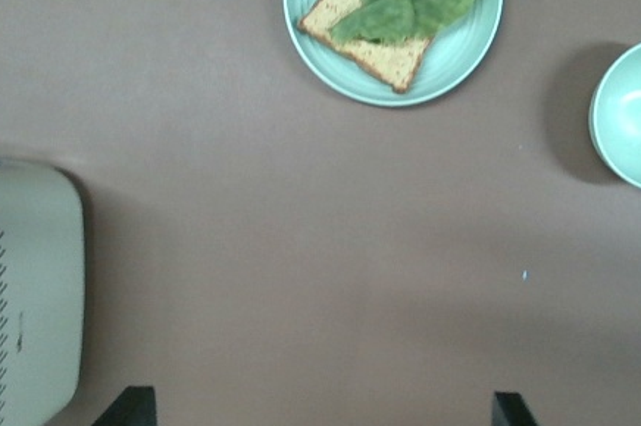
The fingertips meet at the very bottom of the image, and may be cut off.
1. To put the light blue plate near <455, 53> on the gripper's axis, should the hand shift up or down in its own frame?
up
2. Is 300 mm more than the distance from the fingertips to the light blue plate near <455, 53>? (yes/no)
no
